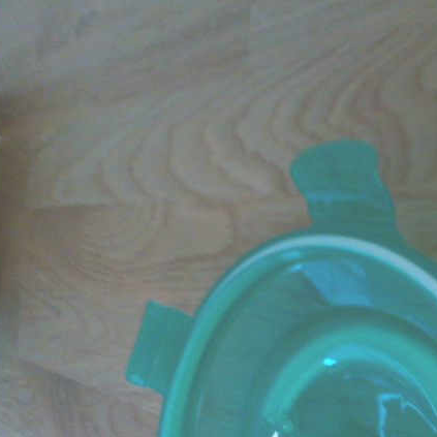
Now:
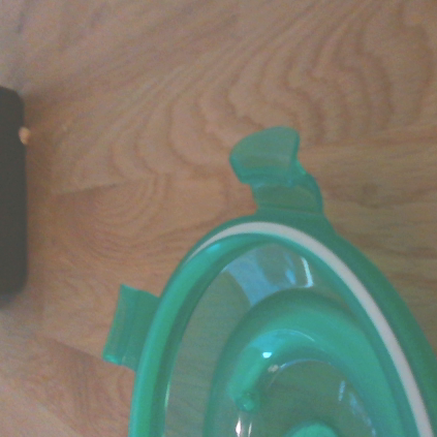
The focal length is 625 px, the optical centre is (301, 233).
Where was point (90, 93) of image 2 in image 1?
[76, 109]
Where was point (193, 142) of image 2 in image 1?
[195, 171]
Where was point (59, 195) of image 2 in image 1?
[39, 208]
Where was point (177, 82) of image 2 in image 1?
[177, 110]
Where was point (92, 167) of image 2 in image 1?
[78, 184]
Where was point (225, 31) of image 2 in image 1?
[232, 68]
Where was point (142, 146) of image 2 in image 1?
[136, 169]
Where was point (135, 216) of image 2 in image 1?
[128, 238]
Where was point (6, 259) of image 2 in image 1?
out of view
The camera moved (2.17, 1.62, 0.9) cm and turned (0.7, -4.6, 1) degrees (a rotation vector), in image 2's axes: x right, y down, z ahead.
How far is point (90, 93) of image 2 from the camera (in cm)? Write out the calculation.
Match in image 1: (76, 109)
Lens distortion: small
Without the rotation = (76, 109) rotated by (-0.7, 4.6, -1) degrees = (130, 123)
Shift in x = 130 − 90 = 40 px
Pixels from centre = 130 − 301 = -171 px
Depth = (focal length × move right − pixels from centre × move ahead) / shift = (625 × 2.17 − (-171) × 0.9) / 40 = (1356.25 − (-153.9)) / 40 = 1510.15 / 40 = 37.8 cm
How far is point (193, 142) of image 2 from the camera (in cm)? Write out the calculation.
Match in image 1: (195, 171)
Lens distortion: small
Without the rotation = (195, 171) rotated by (-0.7, 4.6, -1) degrees = (245, 181)
Shift in x = 245 − 193 = 52 px
Pixels from centre = 245 − 301 = -56 px
Depth = (focal length × move right − pixels from centre × move ahead) / shift = (625 × 2.17 − (-56) × 0.9) / 52 = (1356.25 − (-50.4)) / 52 = 1406.65 / 52 = 27.1 cm
